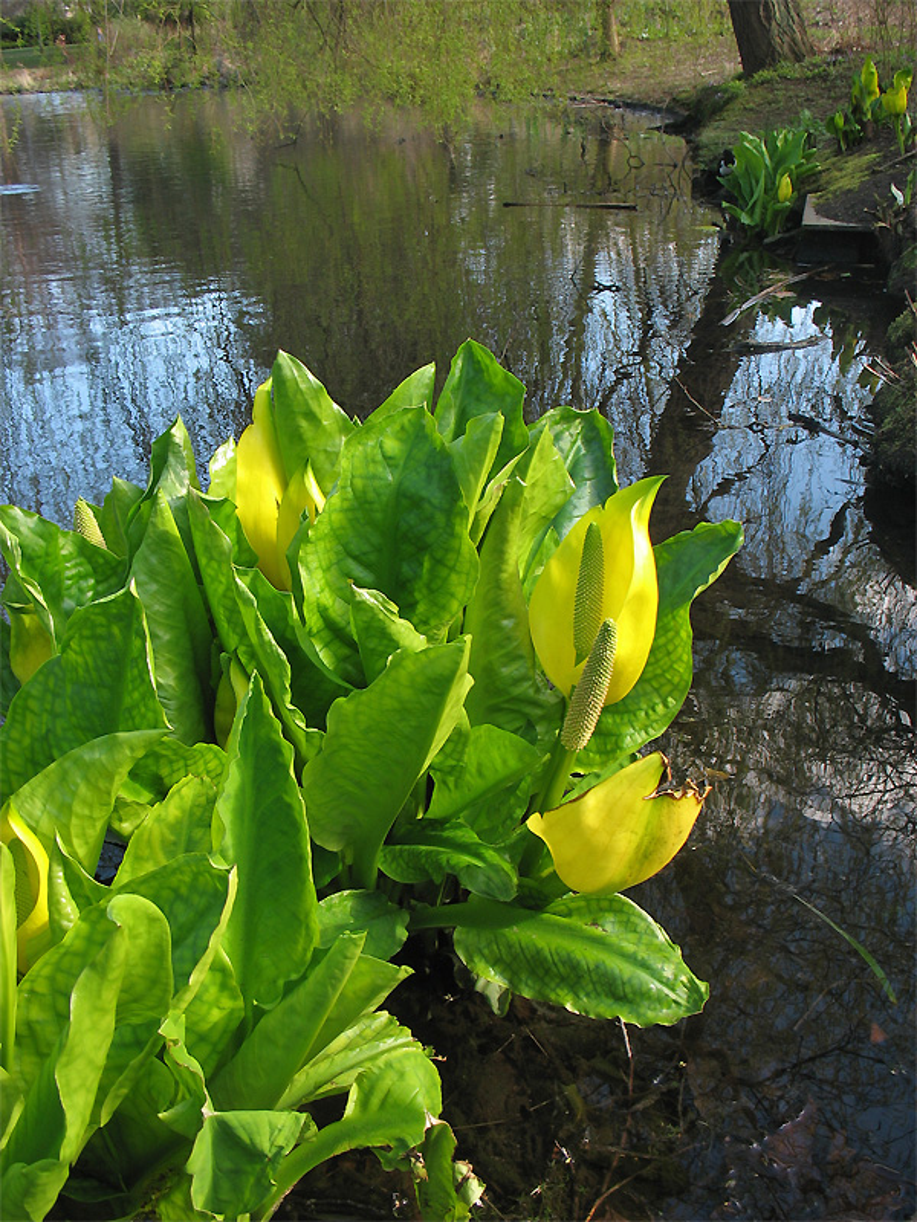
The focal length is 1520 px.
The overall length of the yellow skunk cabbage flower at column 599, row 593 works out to 0.2m.
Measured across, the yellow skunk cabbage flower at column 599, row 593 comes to 0.1m.
